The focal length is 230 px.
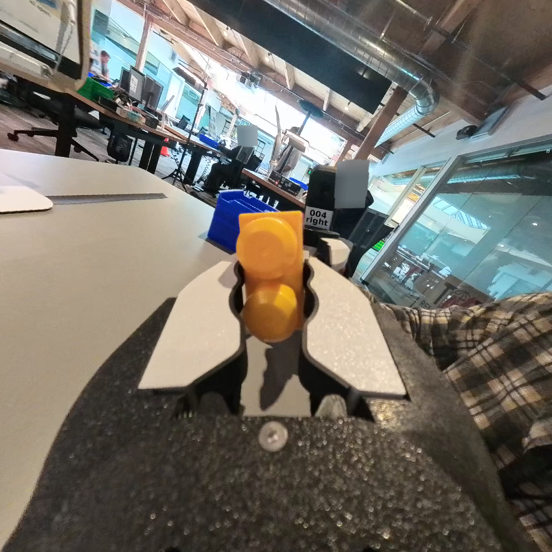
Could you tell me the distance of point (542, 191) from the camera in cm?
207.2

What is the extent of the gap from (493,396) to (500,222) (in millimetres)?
2855

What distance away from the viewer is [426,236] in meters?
3.362

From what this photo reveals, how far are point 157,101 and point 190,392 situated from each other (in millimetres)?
4123

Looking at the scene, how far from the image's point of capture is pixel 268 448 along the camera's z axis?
49 mm

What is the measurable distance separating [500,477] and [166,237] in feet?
1.861

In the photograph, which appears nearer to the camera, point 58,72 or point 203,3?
point 58,72

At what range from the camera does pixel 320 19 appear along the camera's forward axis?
2897 millimetres

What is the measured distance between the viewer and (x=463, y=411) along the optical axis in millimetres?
59

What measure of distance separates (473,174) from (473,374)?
3892mm

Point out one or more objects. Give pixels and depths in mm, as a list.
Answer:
- blue bin [226, 220]: 493 mm
- yellow mega block [268, 244]: 98 mm
- grey table [88, 238]: 307 mm

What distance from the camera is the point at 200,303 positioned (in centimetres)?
9.0

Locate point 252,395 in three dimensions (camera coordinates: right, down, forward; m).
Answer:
(-0.023, 0.117, 0.228)

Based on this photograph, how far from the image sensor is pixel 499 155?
9.223ft

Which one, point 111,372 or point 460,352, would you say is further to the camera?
point 460,352

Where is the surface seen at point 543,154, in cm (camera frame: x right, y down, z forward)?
(259.2, -118.2, 227.5)

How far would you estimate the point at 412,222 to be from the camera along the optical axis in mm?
3860

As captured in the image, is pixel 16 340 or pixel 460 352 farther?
pixel 460 352
